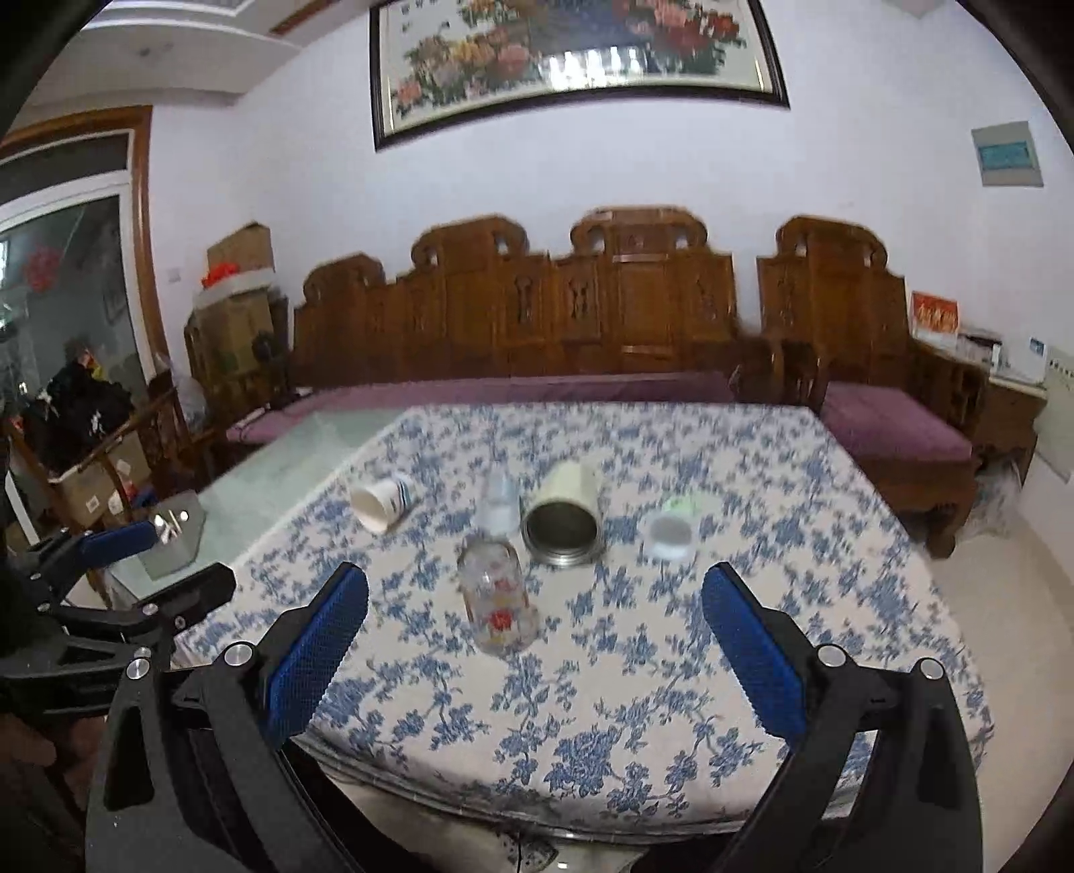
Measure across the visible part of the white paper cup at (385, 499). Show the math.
True size ≈ 6.5 cm
Endpoints: (379, 480), (394, 523)
Size in the image = sqrt((394 - 379)^2 + (523 - 480)^2) = 46 px
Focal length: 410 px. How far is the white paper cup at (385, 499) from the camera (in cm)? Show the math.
Depth = focal length * true size / size in the image = 410 * 6.5 / 46 = 57.9 cm
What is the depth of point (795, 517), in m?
0.49
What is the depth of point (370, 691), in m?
0.33
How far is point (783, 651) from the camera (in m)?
0.07
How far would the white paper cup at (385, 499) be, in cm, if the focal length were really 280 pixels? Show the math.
Depth = focal length * true size / size in the image = 280 * 6.5 / 46 = 39.6 cm
